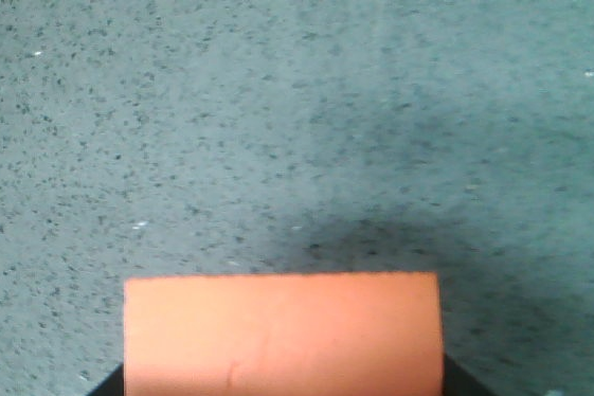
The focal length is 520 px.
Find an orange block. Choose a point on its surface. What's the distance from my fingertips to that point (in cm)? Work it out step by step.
Where the fingertips would meet: pixel (294, 384), depth ~ 11.7 cm
Orange block: pixel (281, 391), depth ~ 9.3 cm
Ahead = object depth - fingertip depth = 9.3 - 11.7 = -2.4 cm
Right of the fingertips ~ -0.3 cm
Down from the fingertips ~ -0.5 cm
Distance = sqrt(ahead**2 + right**2 + down**2) = sqrt((-2.4)**2 + (-0.3)**2 + (-0.5)**2) = 2.5 cm
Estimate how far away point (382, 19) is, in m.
0.232
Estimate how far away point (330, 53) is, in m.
0.231
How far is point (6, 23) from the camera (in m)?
0.245
